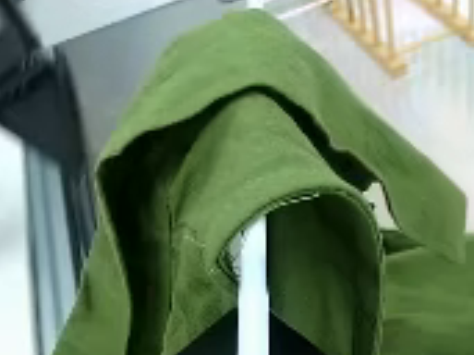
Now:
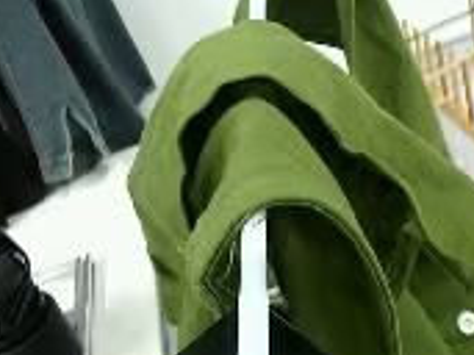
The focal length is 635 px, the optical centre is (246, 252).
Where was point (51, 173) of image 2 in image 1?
out of view
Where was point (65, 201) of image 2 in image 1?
out of view
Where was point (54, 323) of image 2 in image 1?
out of view
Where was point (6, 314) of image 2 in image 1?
out of view
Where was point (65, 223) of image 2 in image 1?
out of view
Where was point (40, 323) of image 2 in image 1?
out of view
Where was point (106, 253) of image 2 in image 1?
out of view
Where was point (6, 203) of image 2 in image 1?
out of view
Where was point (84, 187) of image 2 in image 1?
out of view
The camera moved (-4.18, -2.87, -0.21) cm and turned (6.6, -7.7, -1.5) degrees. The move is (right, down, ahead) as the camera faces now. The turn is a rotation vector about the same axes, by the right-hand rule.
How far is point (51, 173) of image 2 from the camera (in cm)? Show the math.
Match in image 1: out of view, so can't triangulate
Estimated depth ≈ 118.6 cm
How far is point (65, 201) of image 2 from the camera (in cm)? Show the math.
Match in image 1: out of view, so can't triangulate
Estimated depth ≈ 106.8 cm
